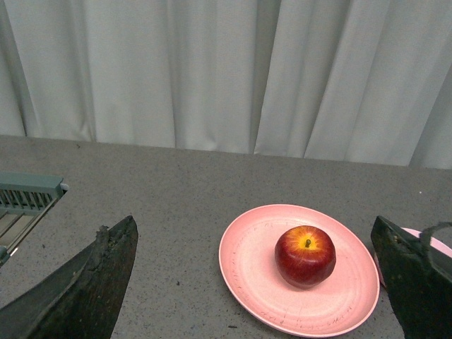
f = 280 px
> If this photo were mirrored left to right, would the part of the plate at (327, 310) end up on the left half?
yes
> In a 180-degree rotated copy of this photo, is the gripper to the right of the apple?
yes
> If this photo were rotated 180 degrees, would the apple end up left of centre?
yes
